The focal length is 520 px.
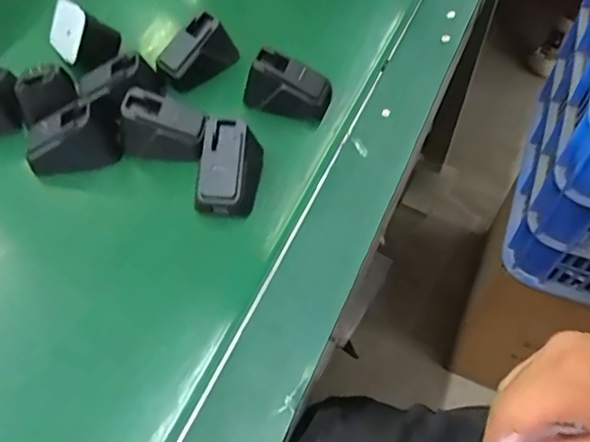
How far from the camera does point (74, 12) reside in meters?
0.447

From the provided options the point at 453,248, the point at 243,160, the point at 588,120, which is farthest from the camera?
the point at 453,248

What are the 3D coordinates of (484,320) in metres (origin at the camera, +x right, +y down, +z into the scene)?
(0.346, 0.182, 0.952)

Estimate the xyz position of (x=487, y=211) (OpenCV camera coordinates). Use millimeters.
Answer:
(431, -22, 1165)

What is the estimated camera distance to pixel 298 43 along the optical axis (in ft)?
4.011

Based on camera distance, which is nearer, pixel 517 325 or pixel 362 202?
pixel 362 202

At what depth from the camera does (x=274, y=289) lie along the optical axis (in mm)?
579

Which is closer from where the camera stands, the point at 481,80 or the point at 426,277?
the point at 426,277

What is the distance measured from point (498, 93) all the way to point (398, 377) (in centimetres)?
71.9

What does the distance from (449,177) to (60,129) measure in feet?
3.212

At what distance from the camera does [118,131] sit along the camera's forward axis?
40.5cm

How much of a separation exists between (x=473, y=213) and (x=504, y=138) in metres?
0.310

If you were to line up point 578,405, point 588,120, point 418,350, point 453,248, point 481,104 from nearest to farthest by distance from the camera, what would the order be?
point 578,405
point 588,120
point 418,350
point 453,248
point 481,104

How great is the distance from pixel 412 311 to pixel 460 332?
10.5 centimetres

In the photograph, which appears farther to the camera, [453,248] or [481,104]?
[481,104]

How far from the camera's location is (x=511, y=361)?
0.855 m

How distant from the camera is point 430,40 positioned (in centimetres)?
49.3

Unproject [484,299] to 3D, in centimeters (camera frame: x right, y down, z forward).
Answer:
(34.9, 14.4, 95.7)

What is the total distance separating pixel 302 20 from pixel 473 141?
0.576 metres

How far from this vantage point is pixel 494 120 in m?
1.335

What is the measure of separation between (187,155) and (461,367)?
2.585ft

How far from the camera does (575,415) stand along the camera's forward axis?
0.247 metres

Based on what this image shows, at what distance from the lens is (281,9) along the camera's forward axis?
118.5cm
